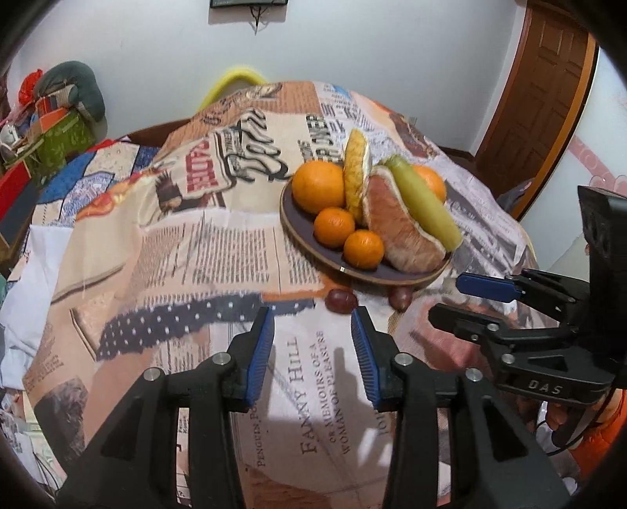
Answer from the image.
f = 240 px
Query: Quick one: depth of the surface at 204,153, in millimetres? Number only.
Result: 296
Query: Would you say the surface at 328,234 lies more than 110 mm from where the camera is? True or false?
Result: true
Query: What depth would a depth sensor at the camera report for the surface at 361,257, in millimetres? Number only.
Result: 192
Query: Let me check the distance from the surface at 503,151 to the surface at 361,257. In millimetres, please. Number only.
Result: 2288
